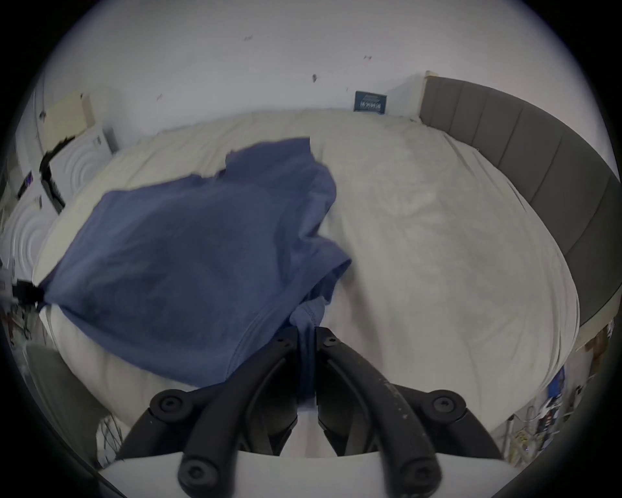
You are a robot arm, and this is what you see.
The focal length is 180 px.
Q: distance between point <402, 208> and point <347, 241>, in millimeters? Looks like 108 mm.
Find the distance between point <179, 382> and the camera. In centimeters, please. Looks like 10.4 cm.
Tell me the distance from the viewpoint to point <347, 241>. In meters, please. It's 0.195 m away.
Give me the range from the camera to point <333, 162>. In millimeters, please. Its depth is about 302 mm.
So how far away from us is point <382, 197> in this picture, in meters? It's about 0.245 m away.
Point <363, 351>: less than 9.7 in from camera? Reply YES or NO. YES.
